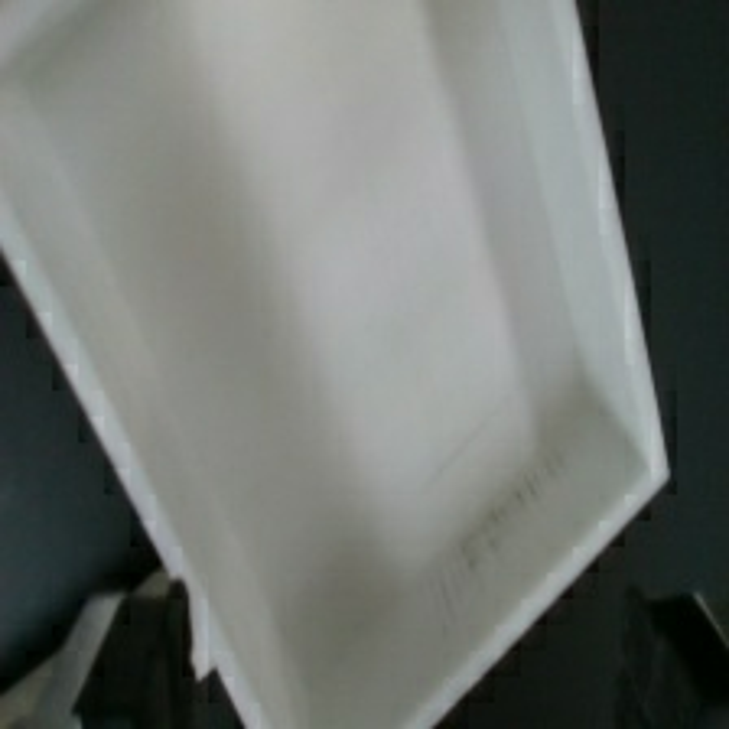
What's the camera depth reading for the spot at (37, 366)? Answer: about 204 millimeters
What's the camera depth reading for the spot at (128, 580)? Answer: about 229 millimeters
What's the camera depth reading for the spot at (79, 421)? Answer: about 212 millimeters
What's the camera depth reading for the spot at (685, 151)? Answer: about 244 millimeters
